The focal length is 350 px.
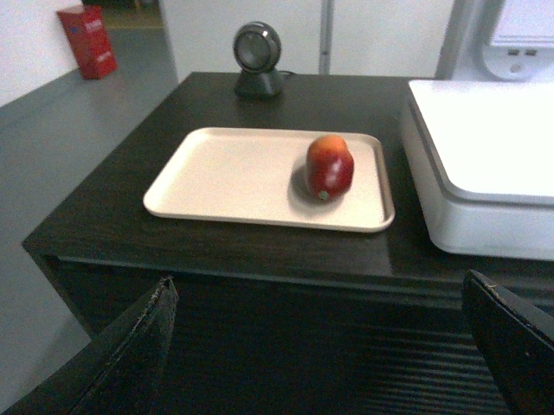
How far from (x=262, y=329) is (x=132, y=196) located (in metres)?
0.239

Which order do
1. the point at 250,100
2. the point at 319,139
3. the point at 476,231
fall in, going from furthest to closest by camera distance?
1. the point at 250,100
2. the point at 319,139
3. the point at 476,231

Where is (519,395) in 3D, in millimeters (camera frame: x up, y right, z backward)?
(-42, 53, -79)

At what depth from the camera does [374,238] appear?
0.385 m

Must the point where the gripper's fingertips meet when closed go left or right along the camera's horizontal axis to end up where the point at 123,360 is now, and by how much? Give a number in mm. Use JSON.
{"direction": "left", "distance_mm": 44}

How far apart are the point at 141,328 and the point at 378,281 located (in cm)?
29.7

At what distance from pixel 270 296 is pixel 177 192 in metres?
0.192

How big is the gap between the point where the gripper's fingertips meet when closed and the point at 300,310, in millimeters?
283

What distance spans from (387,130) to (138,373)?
56.8 cm

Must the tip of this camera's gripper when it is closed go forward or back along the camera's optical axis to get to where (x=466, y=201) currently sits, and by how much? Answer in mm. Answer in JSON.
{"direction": "forward", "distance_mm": 214}

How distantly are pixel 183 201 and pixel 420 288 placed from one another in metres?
0.293

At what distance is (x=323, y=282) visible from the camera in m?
0.357

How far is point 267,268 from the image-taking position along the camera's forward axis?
0.356 meters

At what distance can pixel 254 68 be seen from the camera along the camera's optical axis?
0.673m

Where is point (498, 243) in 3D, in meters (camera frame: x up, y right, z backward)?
(-0.027, 0.200, -0.328)

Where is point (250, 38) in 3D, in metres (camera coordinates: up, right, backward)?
(0.329, -0.068, -0.643)

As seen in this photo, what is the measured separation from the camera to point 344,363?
0.420m

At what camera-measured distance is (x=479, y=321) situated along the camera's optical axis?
0.300 feet

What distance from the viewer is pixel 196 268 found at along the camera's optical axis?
35.8 cm

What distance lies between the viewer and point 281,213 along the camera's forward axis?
41.7 cm

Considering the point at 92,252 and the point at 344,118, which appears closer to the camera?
the point at 92,252

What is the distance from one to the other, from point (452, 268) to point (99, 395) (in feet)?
1.142

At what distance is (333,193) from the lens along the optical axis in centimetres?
40.2

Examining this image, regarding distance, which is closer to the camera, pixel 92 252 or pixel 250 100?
pixel 92 252

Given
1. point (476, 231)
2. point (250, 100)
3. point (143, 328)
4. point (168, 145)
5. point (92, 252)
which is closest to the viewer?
point (143, 328)

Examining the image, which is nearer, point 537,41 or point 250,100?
point 537,41

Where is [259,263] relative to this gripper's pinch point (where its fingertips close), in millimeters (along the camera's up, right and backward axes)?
(-27, -37, -261)
